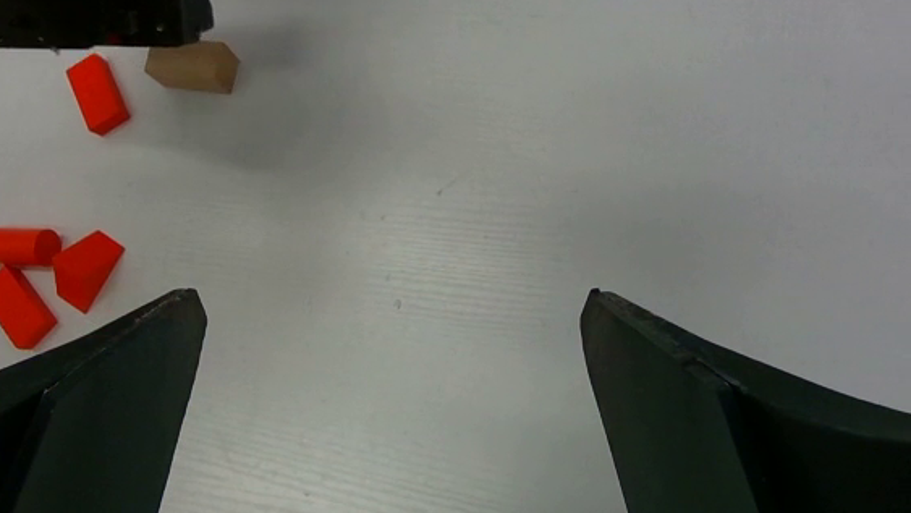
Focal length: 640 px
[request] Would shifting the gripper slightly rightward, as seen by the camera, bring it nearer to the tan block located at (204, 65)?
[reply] No
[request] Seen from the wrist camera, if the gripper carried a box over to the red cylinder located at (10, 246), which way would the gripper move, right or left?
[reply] Left
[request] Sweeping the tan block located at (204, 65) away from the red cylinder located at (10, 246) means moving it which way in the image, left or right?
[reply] Right
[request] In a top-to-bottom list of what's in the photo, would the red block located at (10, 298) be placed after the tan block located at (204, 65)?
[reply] Yes
